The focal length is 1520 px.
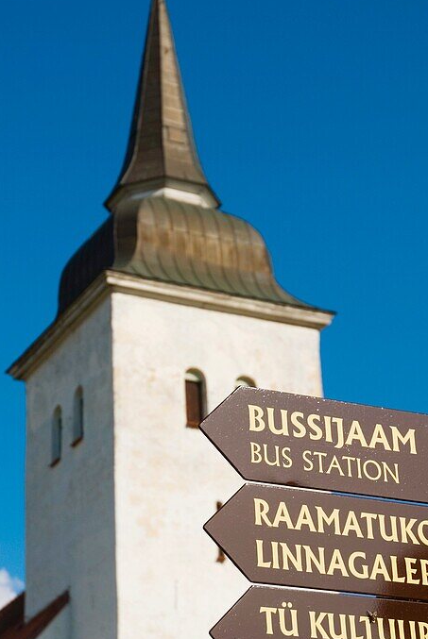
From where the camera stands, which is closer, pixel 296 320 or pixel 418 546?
pixel 418 546

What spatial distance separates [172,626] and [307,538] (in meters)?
17.2

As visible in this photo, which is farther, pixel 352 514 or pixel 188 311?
pixel 188 311

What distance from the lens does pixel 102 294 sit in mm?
24160

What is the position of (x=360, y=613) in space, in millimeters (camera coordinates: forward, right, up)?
(4733, 458, -922)

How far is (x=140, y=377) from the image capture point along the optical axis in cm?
2347

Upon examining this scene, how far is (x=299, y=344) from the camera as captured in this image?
82.6ft

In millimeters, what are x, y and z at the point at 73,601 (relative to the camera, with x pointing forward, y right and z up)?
(22768, -2122, -4259)

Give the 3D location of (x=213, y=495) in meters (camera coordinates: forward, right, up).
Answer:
(22.83, -0.01, -2.65)

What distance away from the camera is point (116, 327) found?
23740 mm

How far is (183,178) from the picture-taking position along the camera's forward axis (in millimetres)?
27499

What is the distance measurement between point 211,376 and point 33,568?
4339mm

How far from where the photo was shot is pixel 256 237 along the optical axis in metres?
26.3

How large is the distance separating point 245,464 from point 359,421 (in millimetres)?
463

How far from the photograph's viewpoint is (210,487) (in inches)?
902

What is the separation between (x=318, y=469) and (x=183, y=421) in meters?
18.5

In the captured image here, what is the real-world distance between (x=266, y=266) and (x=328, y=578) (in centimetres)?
2128

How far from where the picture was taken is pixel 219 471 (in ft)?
75.6

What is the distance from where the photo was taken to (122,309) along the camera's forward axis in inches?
944

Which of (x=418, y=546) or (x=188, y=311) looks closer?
(x=418, y=546)

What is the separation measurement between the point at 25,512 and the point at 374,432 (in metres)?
20.8
